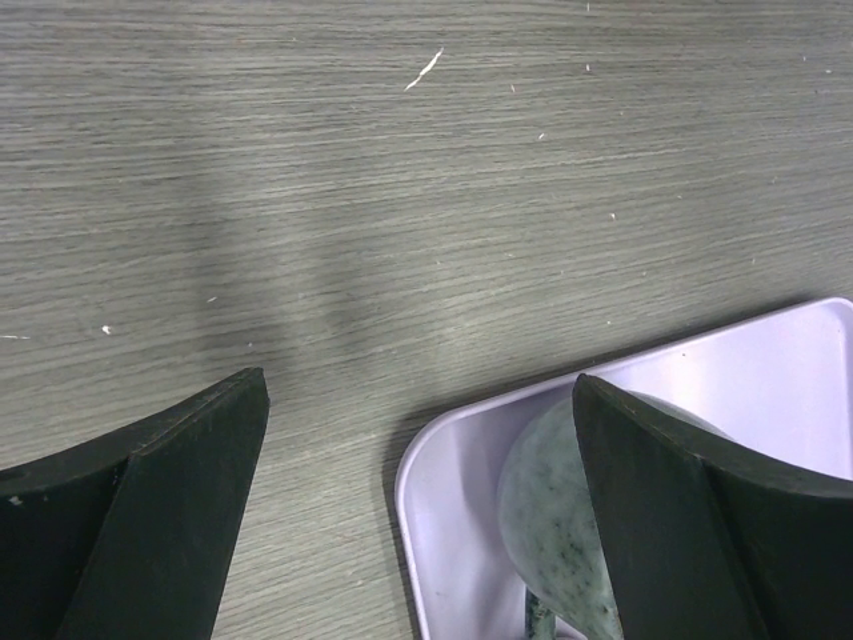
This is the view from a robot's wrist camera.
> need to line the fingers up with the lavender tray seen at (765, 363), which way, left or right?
Right
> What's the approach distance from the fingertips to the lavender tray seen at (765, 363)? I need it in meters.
Around 0.092 meters
